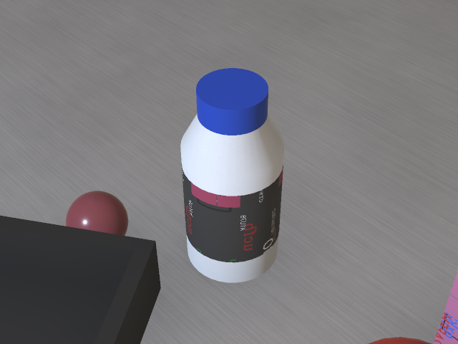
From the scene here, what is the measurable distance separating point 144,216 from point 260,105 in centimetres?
11.7

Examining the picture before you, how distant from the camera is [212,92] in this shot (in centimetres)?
28.0

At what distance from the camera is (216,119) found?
0.906 feet

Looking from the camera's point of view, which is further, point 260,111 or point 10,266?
point 10,266

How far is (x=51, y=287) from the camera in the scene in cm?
32.5

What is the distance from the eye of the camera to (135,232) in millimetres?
356

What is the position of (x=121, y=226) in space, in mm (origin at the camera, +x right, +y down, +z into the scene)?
(-52, 26, 333)

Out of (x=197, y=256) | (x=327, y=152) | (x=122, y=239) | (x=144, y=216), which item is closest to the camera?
(x=122, y=239)

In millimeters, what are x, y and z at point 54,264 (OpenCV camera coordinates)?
(-82, 44, 322)

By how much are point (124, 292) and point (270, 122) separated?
0.10m

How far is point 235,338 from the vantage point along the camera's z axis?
307 mm

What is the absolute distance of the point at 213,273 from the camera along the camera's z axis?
0.33 m

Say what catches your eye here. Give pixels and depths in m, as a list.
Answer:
- ball (98, 213): 0.326 m

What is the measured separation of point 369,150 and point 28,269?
20.4cm

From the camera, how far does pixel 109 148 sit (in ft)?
1.33

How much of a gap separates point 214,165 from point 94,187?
0.12m

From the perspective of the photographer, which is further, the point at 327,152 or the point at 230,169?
the point at 327,152

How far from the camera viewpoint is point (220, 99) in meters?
0.28
